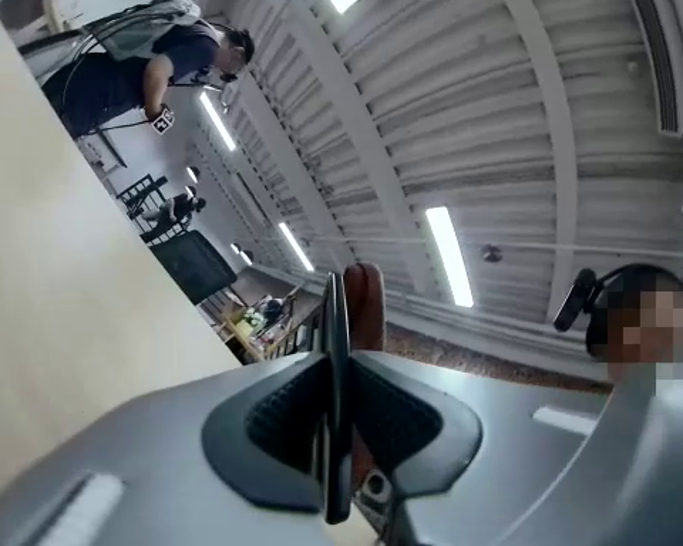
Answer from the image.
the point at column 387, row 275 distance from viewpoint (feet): 13.1
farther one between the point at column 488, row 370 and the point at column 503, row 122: point at column 488, row 370
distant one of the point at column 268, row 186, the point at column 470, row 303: point at column 268, row 186
